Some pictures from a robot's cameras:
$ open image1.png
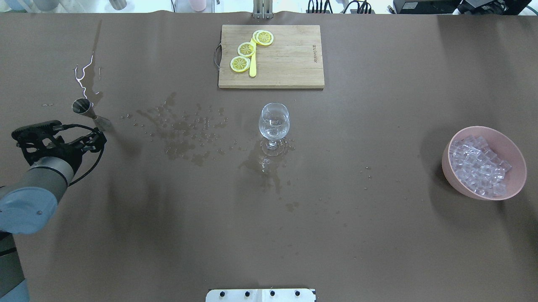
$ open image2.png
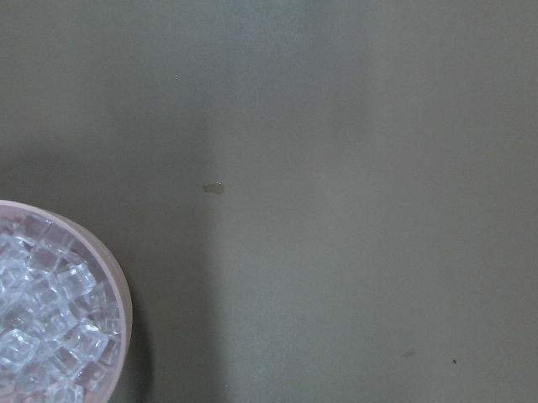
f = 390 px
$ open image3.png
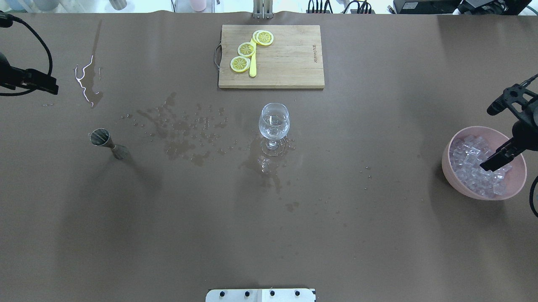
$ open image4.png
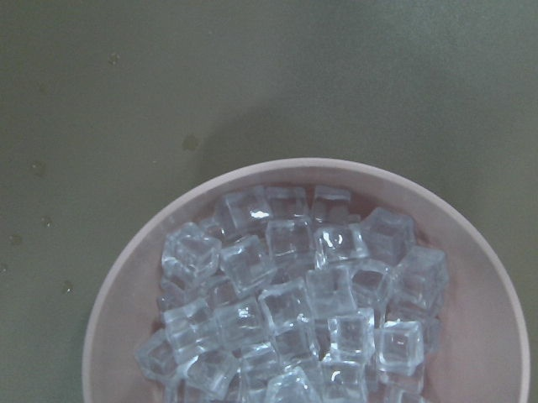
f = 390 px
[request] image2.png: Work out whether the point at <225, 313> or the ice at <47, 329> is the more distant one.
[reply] The point at <225, 313> is further away.
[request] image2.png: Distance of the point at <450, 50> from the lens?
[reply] 38.6 cm from the camera.
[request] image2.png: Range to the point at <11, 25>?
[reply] Around 37.8 cm.
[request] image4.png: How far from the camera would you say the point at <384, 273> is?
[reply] Around 20.9 cm.
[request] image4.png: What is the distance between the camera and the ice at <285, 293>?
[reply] Roughly 20.6 cm from the viewpoint.
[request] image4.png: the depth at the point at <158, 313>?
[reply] About 21.5 cm from the camera.
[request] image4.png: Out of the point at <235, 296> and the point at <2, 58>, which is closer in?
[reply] Closer: the point at <235, 296>
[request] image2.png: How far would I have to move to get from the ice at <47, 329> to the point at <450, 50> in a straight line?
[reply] Around 45.1 cm.
